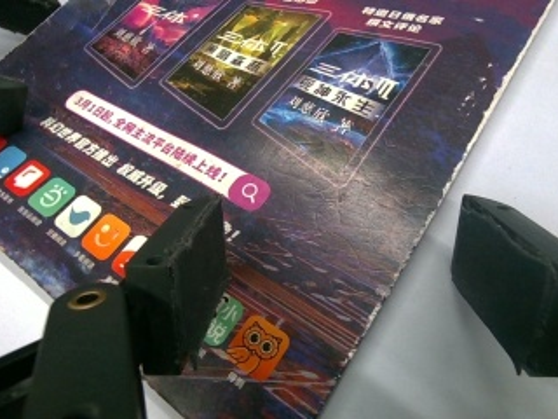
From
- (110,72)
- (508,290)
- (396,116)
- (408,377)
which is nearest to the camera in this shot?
(508,290)

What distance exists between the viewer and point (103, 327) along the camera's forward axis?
0.058 metres

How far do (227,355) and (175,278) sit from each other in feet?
0.137

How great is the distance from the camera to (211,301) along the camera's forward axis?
83mm

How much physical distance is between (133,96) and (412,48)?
10.7 centimetres

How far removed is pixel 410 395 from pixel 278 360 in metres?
0.033

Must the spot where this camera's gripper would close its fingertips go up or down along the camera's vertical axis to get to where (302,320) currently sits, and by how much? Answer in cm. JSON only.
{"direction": "down", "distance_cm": 2.2}

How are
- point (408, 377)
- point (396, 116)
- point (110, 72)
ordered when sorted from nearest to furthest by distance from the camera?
point (408, 377) < point (396, 116) < point (110, 72)

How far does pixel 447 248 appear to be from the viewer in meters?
0.104

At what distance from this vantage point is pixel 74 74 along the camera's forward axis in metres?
0.163

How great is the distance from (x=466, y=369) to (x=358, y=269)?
3.6cm

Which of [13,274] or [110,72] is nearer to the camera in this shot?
[13,274]

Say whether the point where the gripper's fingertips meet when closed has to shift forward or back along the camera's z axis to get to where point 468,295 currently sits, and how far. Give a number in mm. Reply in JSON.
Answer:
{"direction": "back", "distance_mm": 21}

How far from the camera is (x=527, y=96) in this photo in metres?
0.124

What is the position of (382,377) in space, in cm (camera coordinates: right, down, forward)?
(2.6, 4.2, 9.2)

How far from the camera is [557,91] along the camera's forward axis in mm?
123

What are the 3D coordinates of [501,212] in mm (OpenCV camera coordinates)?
(47, 1, 76)

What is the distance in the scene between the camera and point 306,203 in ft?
0.366

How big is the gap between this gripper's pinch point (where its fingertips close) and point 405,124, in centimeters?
4.1

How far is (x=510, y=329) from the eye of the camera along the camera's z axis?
0.068m

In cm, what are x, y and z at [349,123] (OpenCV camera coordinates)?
(2.3, -2.8, 12.3)

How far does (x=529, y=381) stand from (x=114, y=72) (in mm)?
175

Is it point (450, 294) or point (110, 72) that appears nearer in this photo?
point (450, 294)

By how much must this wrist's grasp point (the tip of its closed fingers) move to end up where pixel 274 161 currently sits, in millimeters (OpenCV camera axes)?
(-19, -22, 10)

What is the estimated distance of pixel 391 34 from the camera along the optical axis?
0.140 meters

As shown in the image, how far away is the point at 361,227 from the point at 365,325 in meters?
0.026

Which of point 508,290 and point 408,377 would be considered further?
point 408,377
